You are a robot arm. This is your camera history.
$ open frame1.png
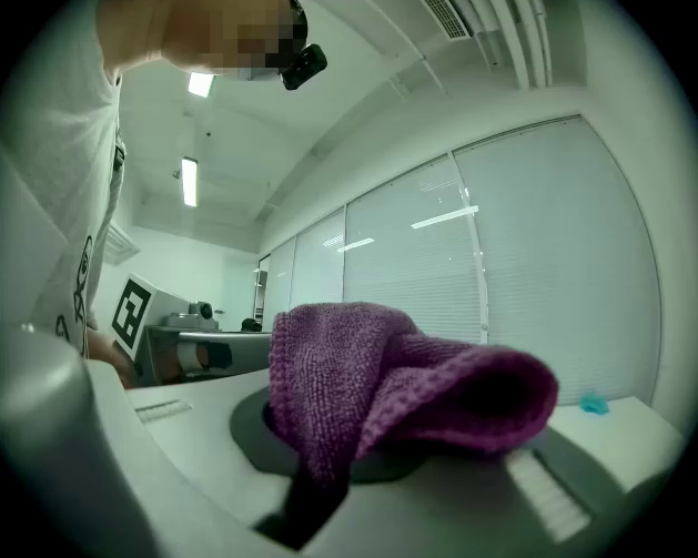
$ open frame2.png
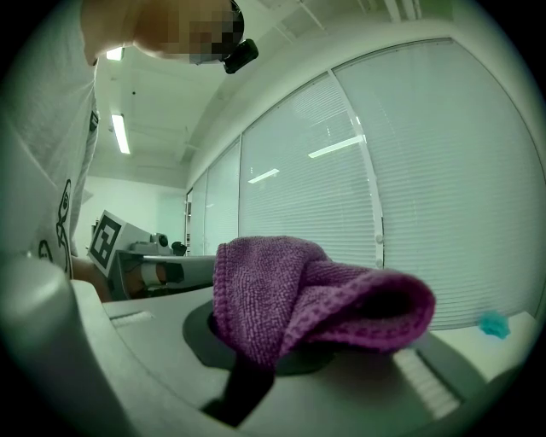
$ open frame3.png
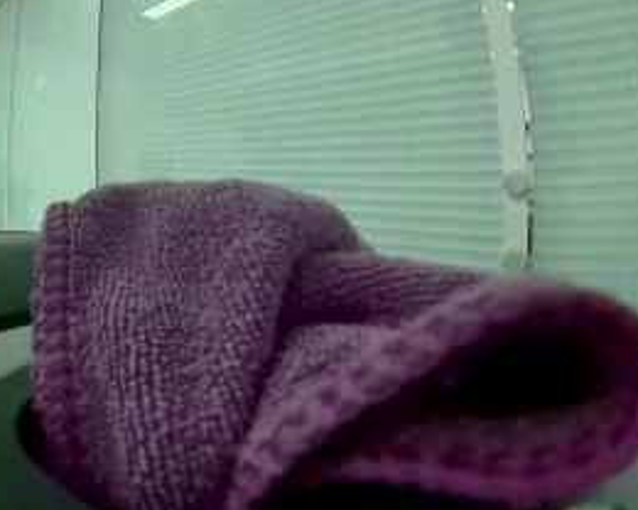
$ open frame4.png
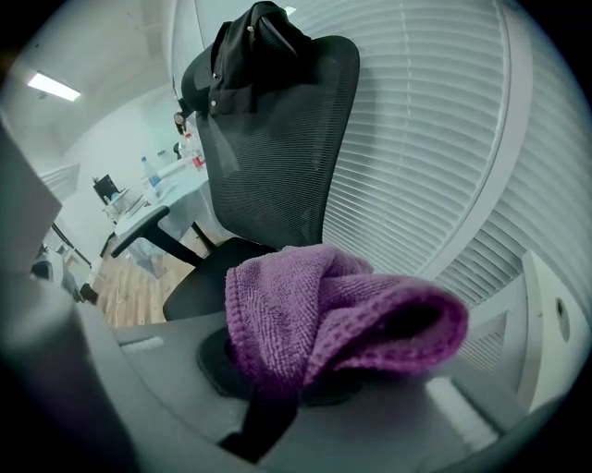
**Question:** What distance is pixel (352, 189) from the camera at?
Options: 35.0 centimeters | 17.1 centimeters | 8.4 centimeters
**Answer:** 35.0 centimeters

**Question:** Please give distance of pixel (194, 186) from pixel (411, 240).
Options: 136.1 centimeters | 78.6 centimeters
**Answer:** 78.6 centimeters

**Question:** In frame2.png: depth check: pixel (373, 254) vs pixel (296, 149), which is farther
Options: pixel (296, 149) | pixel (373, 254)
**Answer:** pixel (296, 149)

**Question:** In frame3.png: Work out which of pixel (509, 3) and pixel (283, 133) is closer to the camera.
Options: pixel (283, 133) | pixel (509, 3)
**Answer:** pixel (509, 3)

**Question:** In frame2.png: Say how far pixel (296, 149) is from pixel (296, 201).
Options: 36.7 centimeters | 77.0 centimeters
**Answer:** 36.7 centimeters

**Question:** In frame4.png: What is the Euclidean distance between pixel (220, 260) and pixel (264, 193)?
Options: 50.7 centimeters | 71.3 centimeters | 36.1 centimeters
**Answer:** 36.1 centimeters

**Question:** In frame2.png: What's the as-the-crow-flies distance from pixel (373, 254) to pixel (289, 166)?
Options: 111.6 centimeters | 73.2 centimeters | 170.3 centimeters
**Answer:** 73.2 centimeters

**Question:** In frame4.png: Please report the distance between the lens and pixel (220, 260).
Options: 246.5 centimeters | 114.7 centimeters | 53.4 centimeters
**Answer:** 53.4 centimeters

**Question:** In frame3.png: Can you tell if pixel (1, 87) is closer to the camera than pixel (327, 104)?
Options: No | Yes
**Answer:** No

